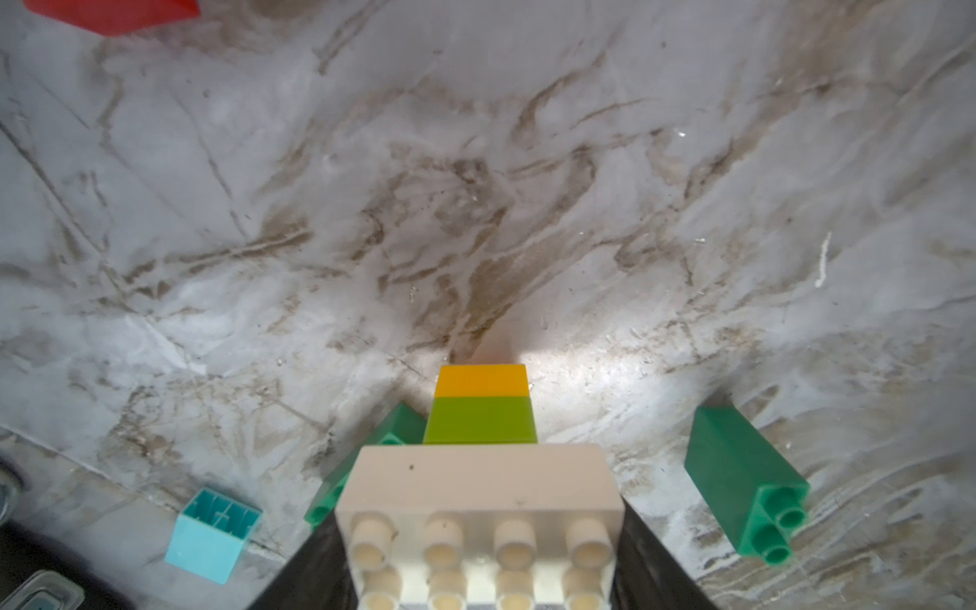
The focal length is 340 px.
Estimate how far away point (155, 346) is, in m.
0.142
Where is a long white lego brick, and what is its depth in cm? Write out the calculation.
Location: (469, 524)
Endpoints: (339, 527), (621, 527)
Span in the image = 621 - 339 = 282 px
Physical span ≈ 6.2 cm
Depth = focal length · physical span / span in the image = 340 · 6.2 / 282 = 7.5 cm
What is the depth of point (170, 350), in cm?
14.2
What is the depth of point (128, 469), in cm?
16.8
